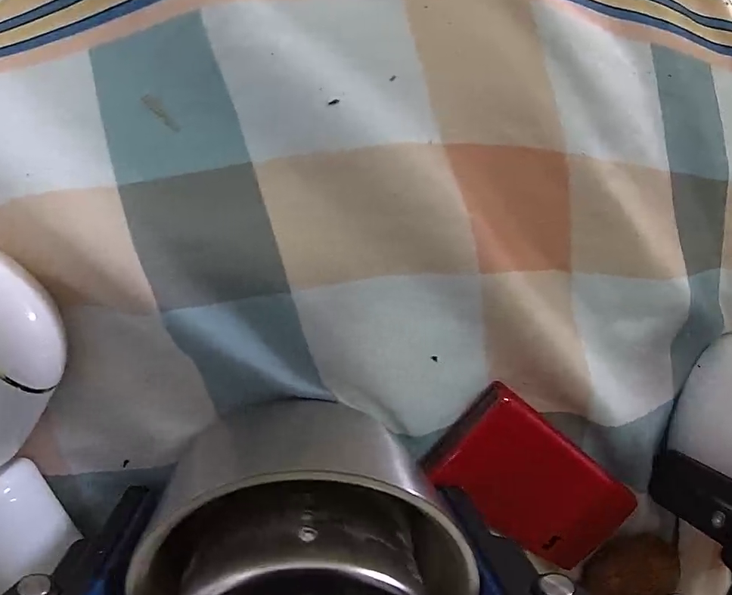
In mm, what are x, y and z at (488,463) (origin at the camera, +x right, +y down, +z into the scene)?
(32, 41, 110)

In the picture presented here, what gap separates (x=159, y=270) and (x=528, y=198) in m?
0.09

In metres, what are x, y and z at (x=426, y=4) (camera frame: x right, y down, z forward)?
(0.016, -0.065, 0.088)

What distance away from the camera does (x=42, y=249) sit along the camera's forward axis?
0.09 m

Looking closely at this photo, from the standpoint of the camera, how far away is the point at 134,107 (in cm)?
8.5

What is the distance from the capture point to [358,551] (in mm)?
65

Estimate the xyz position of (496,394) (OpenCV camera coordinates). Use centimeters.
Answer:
(3.3, 2.3, 11.0)

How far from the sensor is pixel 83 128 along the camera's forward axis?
8.3 cm

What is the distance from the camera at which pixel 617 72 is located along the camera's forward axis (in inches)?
3.80

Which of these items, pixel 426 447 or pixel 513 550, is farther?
pixel 426 447

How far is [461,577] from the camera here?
8.0 cm

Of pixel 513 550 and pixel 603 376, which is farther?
pixel 603 376

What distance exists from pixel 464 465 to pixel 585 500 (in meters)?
0.04

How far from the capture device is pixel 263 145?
0.303ft

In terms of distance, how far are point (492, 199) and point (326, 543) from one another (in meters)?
0.08

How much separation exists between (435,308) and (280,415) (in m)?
0.04

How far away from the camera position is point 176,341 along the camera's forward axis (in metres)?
0.10

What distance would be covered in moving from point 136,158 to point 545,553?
15.2cm

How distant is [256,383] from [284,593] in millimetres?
53

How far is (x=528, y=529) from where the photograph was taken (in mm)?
115
